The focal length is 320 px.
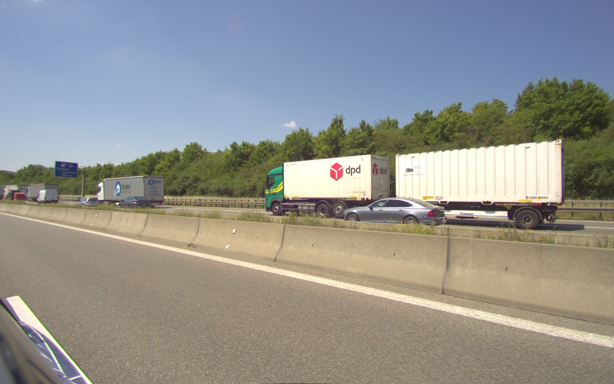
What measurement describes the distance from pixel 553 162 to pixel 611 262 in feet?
40.9

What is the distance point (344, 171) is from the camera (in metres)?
20.6

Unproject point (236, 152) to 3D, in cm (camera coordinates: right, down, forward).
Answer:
(-1318, -742, 6387)

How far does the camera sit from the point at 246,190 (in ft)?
175

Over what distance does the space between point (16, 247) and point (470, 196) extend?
18.1m

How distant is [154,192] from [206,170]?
33.6 meters

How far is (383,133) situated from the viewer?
51983 mm

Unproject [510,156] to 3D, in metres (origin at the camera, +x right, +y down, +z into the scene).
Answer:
(9.59, -1.56, 14.66)

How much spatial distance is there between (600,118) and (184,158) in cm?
7611

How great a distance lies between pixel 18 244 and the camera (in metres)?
10.2

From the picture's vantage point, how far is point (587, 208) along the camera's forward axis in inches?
738

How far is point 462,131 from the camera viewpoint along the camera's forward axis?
4124 centimetres

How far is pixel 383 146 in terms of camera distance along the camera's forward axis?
44792 millimetres

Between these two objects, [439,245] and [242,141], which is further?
[242,141]

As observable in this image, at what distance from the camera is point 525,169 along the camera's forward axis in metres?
14.3

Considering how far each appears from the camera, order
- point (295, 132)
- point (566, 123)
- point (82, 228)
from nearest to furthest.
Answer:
point (82, 228), point (566, 123), point (295, 132)

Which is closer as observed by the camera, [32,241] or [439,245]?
[439,245]

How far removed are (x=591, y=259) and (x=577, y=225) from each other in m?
16.0

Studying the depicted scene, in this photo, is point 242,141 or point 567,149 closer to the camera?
point 567,149

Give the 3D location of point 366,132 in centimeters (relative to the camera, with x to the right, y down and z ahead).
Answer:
(949, -835, 4707)

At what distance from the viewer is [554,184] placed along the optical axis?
1363cm

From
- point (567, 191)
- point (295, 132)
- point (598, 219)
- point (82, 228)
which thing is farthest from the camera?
point (295, 132)

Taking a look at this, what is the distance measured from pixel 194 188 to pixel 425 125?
147ft
